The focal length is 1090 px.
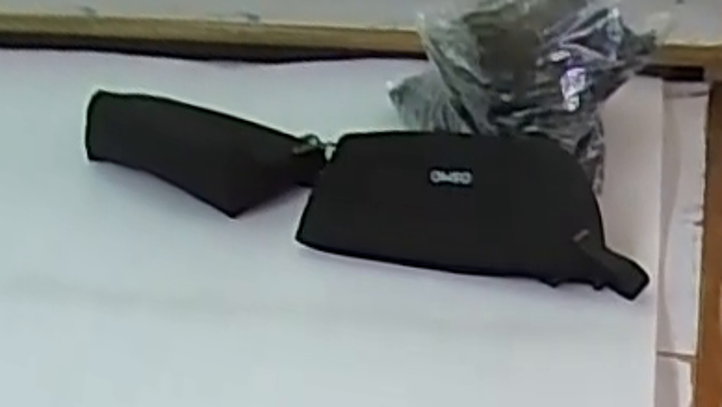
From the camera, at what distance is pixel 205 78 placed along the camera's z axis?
34.99 inches

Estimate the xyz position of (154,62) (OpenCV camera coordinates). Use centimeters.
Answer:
(-17.0, -11.6, 90.7)

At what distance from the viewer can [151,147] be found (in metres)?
0.78

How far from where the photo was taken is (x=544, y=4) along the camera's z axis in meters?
0.71

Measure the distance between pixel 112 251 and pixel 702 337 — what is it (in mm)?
380

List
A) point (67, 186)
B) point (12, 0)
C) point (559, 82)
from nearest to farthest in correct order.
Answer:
point (559, 82), point (67, 186), point (12, 0)

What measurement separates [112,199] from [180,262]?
0.327 feet

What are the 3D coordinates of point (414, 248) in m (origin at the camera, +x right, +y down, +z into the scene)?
(0.033, 0.028, 0.673)

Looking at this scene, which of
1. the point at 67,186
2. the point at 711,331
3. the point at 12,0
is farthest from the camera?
the point at 12,0

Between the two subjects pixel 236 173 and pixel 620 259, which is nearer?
pixel 620 259

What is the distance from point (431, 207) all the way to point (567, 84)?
0.394 ft

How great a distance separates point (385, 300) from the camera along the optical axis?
0.66m

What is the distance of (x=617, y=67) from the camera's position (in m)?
0.73

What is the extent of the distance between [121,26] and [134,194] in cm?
22.8

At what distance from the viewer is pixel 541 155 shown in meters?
0.69

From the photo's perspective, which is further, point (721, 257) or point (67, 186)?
point (67, 186)

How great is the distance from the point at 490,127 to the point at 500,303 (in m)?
0.13

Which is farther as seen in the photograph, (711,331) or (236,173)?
(236,173)

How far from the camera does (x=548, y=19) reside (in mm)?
708

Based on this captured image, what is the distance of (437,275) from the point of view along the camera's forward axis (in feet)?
2.22

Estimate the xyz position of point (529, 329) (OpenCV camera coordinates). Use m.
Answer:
(0.097, 0.072, 0.619)

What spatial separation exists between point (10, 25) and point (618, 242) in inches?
23.58

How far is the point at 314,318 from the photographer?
0.65m
